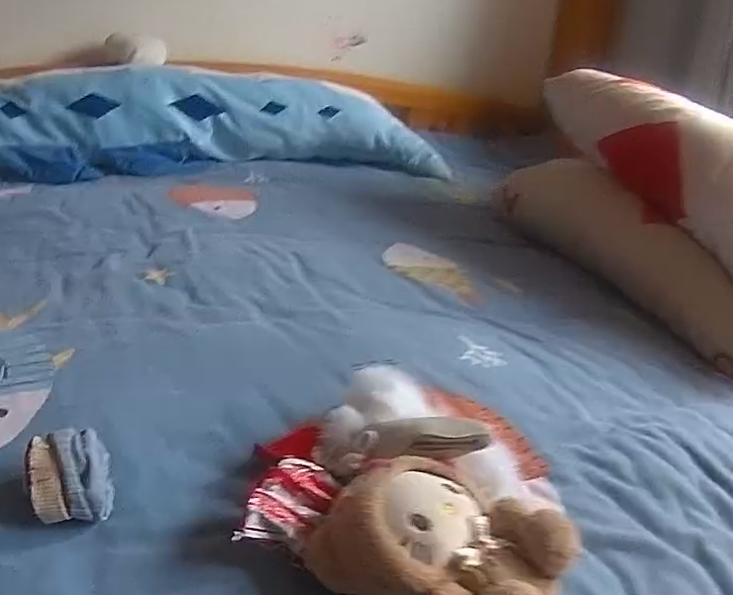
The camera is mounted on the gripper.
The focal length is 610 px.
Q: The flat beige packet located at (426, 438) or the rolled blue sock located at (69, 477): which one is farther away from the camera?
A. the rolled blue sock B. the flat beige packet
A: B
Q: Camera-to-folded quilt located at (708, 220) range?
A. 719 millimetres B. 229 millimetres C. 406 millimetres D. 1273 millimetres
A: A
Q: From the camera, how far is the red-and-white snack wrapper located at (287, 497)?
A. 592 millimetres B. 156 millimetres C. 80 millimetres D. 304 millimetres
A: D
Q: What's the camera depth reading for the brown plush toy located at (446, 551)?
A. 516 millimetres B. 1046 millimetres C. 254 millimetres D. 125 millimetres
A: C
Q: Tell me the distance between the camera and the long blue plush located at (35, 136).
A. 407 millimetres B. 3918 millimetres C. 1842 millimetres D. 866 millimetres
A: D
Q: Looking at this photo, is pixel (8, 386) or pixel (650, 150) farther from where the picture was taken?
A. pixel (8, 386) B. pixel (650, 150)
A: B
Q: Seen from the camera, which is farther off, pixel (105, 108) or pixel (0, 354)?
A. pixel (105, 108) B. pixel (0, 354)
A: A
